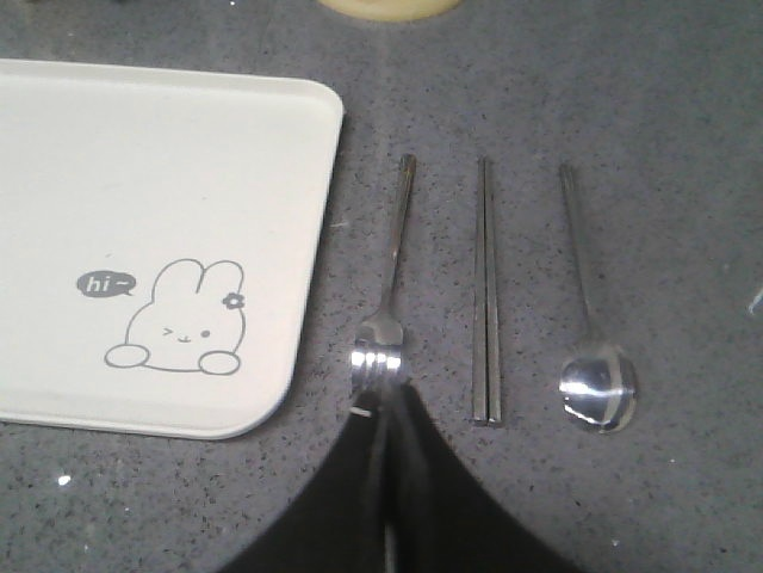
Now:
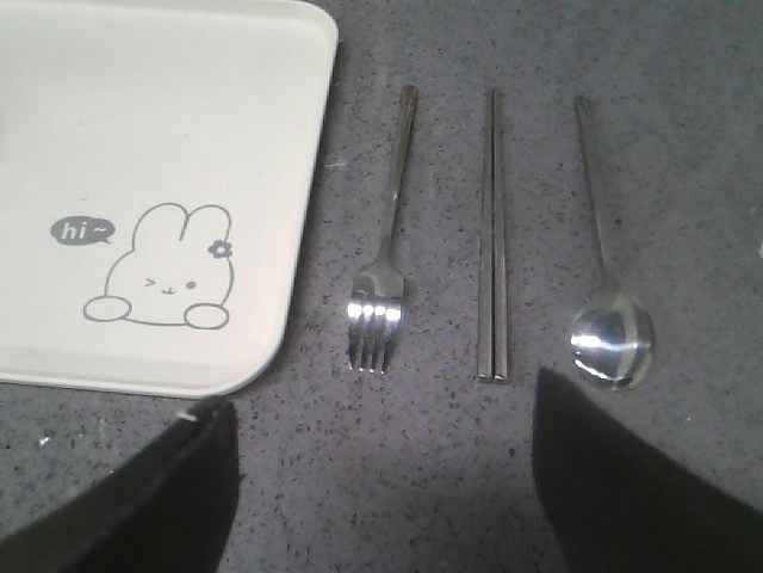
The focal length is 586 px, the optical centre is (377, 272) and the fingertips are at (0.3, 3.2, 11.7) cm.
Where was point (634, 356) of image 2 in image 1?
[620, 401]
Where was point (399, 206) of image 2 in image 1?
[398, 262]
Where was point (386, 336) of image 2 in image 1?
[387, 381]
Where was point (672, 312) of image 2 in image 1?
[654, 360]
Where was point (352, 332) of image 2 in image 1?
[355, 378]
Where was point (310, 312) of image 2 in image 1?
[316, 359]
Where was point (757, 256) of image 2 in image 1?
[733, 309]
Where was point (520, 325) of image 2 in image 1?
[512, 371]
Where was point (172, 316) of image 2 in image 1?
[187, 363]
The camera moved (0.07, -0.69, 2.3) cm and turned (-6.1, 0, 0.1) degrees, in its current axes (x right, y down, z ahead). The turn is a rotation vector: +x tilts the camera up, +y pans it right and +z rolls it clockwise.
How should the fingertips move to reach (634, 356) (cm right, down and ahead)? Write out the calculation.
Match in image 1: (620, 401)
Lens distortion: small
Corrected for the turn = (620, 401) rotated by (6.1, 0, -0.1) degrees = (616, 336)
Shift in y = 336 - 356 = -20 px
Pixels from centre = 336 - 272 = 64 px
Depth = (focal length × move down - pixels from centre × move ahead) / shift = (586 × (-0.69) - 64 × 2.3) / (-20) = (-404.34 - 147.2) / (-20) = -551.54 / (-20) = 27.6 cm
Right of the camera = (x - centre x) × depth / focal length = (634 - 377) × 27.6 / 586 = 12.1 cm
Down from the camera = (y - centre y) × depth / focal length = (356 - 272) × 27.6 / 586 = 4.0 cm
Offset = (right, down, depth) - fingertips = (12.1, 4.0, 27.6) - (0.3, 3.2, 11.7) = (11.8, 0.8, 15.9) cm
Would the fingertips close on that exact spot? no
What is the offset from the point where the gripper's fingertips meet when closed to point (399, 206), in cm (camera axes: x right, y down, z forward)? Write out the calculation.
Match in image 1: (398, 262)
Lens distortion: small
Corrected for the turn = (398, 262) rotated by (6.1, 0, -0.1) degrees = (398, 199)
Shift in y = 199 - 206 = -7 px, too small to triangulate
Depth by eye ≈ 31.2 cm
Right of the camera = (x - centre x) × depth / focal length = (399 - 377) × 31.2 / 586 = 1.2 cm
Down from the camera = (y - centre y) × depth / focal length = (206 - 272) × 31.2 / 586 = -3.5 cm
Offset = (right, down, depth) - fingertips = (1.2, -3.5, 31.2) - (0.3, 3.2, 11.7) = (0.9, -6.7, 19.5) cm
Would the fingertips close on that exact spot? no
